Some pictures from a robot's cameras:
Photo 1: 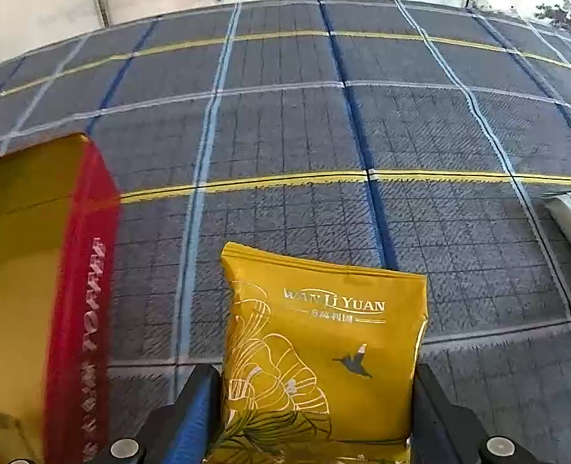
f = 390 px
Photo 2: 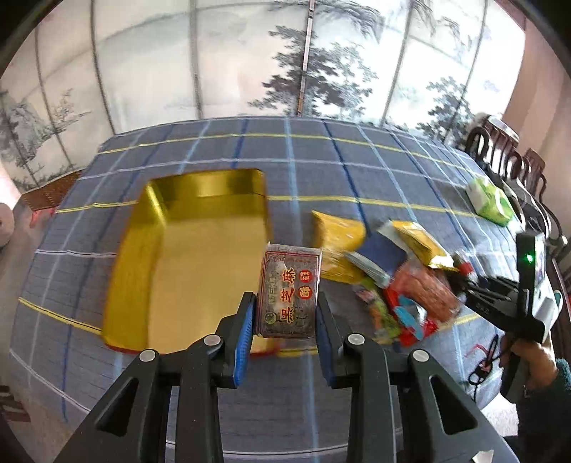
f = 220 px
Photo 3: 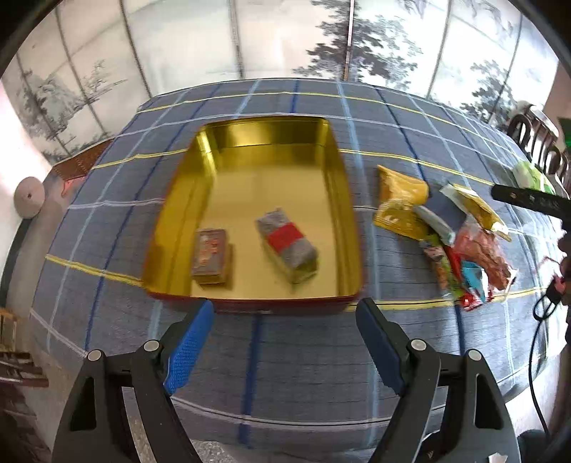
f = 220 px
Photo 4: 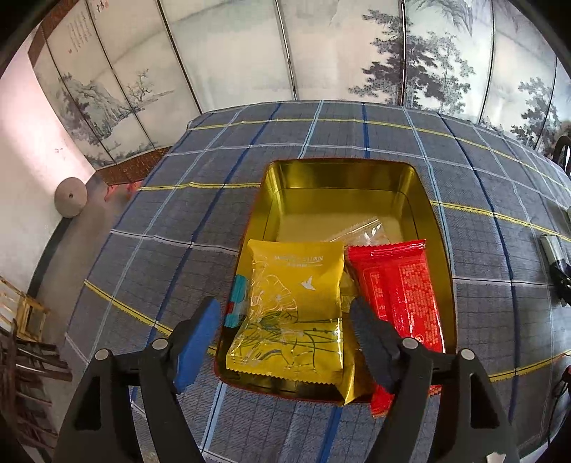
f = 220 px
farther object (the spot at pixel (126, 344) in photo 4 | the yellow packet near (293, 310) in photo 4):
the spot at pixel (126, 344) in photo 4
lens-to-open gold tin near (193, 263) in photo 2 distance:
251 millimetres
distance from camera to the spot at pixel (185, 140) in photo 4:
455 millimetres
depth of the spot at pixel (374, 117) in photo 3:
348 millimetres
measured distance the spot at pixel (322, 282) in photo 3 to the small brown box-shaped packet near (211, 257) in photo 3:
103 millimetres
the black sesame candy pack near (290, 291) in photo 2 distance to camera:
109 millimetres
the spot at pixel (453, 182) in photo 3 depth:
265 millimetres
